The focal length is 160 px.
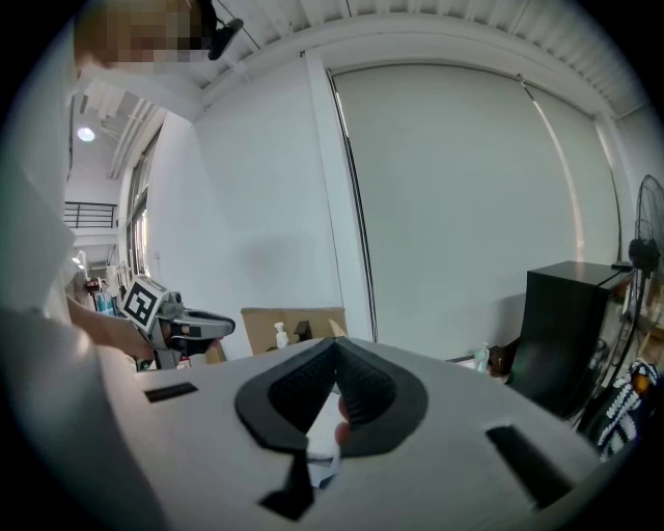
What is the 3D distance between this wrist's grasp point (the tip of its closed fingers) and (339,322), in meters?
0.578

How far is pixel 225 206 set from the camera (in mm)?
812

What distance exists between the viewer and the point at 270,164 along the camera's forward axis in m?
0.715

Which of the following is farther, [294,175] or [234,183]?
[234,183]

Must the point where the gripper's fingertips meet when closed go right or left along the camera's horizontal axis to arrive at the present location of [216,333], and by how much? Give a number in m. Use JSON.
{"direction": "left", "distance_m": 0.184}

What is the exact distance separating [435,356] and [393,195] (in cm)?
97.6

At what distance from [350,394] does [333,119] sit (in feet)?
3.024

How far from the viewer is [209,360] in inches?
37.14

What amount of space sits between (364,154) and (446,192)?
495 mm

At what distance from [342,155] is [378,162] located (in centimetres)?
26.6

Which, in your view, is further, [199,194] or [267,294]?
[199,194]

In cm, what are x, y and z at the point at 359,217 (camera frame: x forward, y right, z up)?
(81.8, 13.9, 24.6)

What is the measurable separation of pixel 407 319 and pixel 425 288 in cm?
20.3

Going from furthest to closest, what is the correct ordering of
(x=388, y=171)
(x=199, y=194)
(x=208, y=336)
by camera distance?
(x=199, y=194)
(x=388, y=171)
(x=208, y=336)

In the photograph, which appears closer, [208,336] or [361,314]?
[208,336]

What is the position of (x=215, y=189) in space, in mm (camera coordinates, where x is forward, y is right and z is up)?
(833, -780, 487)

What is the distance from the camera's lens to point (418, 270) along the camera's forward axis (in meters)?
0.765

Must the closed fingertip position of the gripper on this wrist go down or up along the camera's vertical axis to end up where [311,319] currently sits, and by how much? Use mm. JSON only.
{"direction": "down", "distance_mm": 202}

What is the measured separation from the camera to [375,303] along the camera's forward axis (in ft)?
2.766

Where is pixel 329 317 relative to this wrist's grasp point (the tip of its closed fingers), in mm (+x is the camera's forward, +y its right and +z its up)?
(548, -11, -184)

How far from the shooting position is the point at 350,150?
0.791 metres

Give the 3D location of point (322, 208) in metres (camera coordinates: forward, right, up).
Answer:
(0.663, -0.050, 0.237)

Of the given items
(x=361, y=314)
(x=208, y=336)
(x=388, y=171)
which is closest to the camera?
(x=208, y=336)

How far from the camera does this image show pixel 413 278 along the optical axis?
77.6 centimetres

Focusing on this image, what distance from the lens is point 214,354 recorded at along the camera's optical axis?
93.1 cm

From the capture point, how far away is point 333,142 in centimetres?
60.4

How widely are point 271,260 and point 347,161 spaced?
618 millimetres
